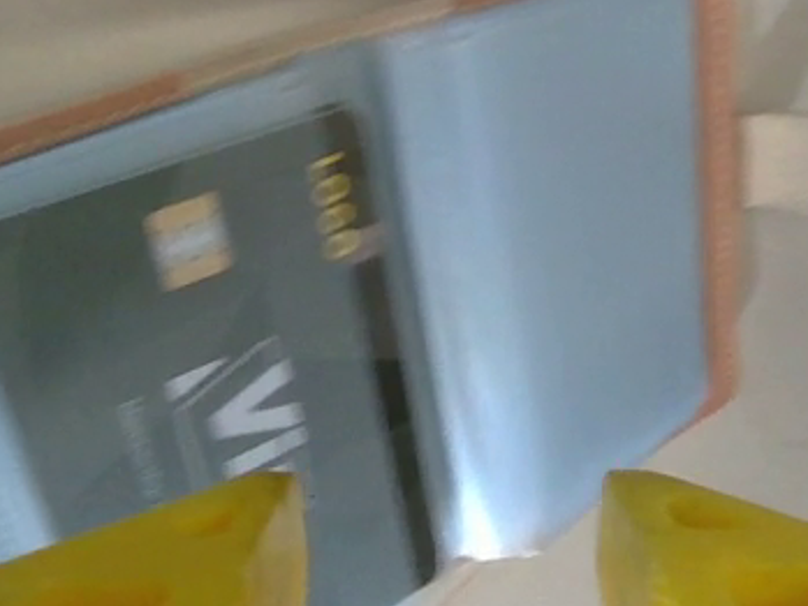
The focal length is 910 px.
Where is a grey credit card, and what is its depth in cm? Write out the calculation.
Location: (186, 329)
Opposite edges: (35, 478), (398, 354)
Span in pixels = √((398 − 35)² + (478 − 354)²) = 384 px
Actual span ≈ 5.2 cm
Distance = focal length × actual span ÷ span in pixels = 910 × 5.2 ÷ 384 = 12.3 cm
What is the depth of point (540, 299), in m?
0.15
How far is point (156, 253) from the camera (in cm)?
11.4
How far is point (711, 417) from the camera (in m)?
0.21
